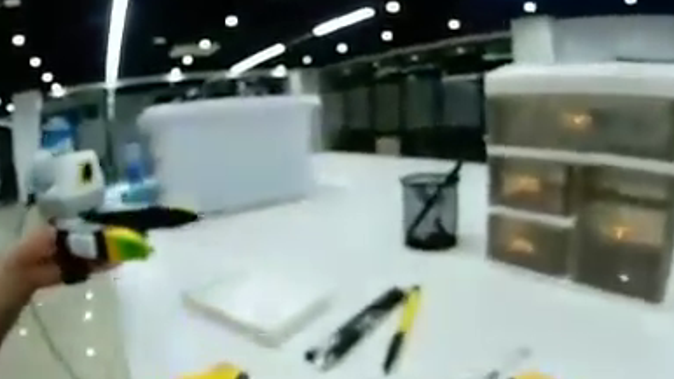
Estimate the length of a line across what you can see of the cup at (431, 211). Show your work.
Real size ≈ 7.2 cm
Opposite edges: (404, 211), (456, 211)
Size in pixels = 456 - 404 = 52 px
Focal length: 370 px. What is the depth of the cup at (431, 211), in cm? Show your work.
Depth = focal length · real size / size in pixels = 370 · 7.2 / 52 = 51.2 cm
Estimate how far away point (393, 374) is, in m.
0.25
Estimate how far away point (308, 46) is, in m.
5.36
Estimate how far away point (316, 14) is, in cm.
481.4
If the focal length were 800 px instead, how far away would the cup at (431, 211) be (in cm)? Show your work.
Depth = focal length · real size / size in pixels = 800 · 7.2 / 52 = 110.8 cm
